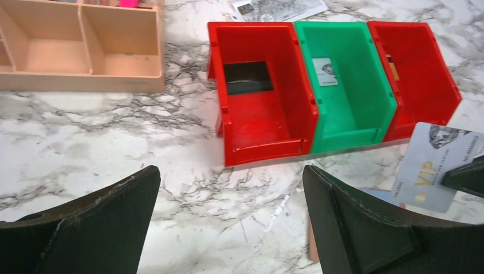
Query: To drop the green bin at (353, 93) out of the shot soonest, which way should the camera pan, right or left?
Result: left
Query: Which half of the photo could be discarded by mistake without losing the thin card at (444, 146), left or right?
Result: left
